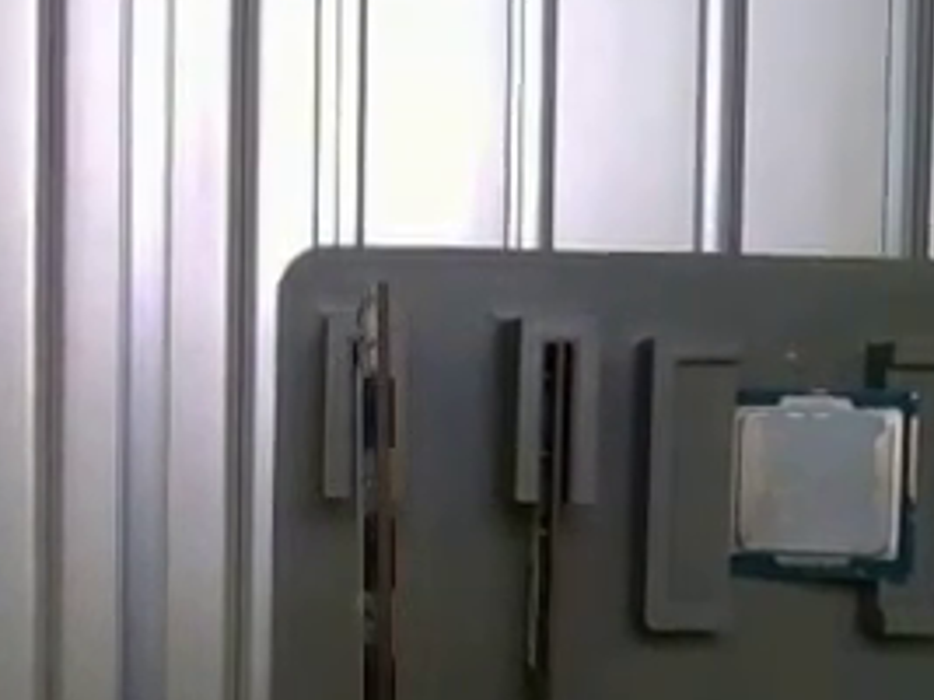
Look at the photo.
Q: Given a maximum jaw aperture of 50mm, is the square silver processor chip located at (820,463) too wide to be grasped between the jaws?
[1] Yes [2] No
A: 2
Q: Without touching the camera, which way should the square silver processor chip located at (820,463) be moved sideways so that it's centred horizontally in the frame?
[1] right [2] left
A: 2
